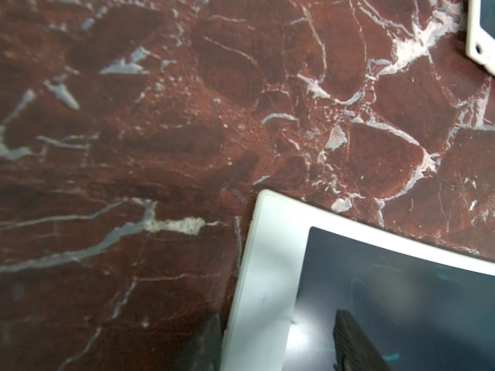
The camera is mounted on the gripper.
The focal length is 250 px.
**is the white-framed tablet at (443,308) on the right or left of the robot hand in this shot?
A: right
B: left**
A

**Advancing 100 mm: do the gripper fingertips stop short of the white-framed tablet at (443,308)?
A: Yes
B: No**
B

